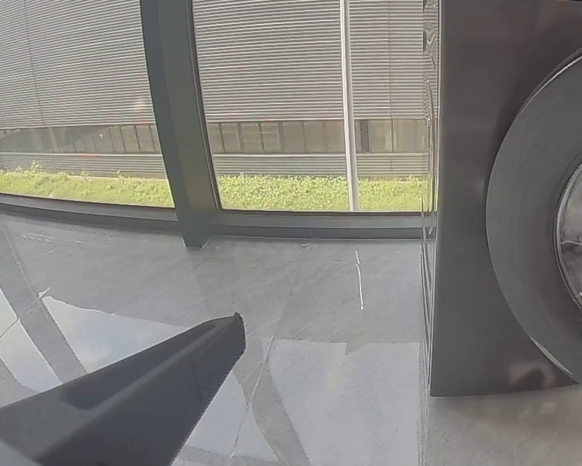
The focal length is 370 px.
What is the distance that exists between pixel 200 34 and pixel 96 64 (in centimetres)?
46.2

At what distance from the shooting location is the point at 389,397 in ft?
2.365

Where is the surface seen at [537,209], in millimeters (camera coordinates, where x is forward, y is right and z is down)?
(381, 295, -16)

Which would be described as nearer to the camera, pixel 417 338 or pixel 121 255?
pixel 417 338

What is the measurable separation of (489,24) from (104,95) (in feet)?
4.492

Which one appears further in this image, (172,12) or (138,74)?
(138,74)

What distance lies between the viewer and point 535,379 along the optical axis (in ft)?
1.943

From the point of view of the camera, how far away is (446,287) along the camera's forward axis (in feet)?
1.690

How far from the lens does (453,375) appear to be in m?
0.623

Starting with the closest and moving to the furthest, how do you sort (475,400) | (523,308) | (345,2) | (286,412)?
(523,308) < (475,400) < (286,412) < (345,2)

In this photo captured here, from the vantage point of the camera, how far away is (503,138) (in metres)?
0.374

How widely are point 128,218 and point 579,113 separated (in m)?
1.503

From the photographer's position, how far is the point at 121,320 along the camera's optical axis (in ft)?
3.414

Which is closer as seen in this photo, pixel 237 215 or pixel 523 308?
pixel 523 308

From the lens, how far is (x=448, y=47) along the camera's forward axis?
0.338 meters

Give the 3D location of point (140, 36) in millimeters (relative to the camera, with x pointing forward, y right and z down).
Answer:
(1127, -542, -616)

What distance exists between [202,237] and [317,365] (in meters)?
0.658

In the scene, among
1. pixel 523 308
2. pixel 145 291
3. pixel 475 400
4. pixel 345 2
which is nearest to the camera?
pixel 523 308

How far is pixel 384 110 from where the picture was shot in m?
1.027

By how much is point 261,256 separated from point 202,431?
59.0cm

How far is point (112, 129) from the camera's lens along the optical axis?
1.357 meters

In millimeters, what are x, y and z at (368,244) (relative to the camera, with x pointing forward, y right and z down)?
(1186, 246, 40)

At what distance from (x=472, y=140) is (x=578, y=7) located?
206 mm
